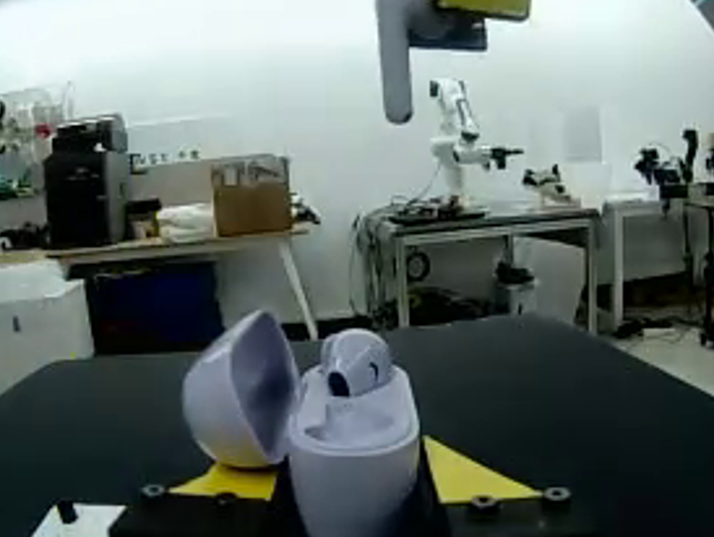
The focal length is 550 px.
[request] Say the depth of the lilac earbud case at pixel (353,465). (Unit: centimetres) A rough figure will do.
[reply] 9 cm
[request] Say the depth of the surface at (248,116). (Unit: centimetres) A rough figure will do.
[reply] 298 cm
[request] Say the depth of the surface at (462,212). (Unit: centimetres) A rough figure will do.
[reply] 248 cm
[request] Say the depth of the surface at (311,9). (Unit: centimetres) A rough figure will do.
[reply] 294 cm
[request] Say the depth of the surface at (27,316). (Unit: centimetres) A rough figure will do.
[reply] 188 cm
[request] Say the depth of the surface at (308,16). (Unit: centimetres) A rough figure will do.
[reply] 295 cm
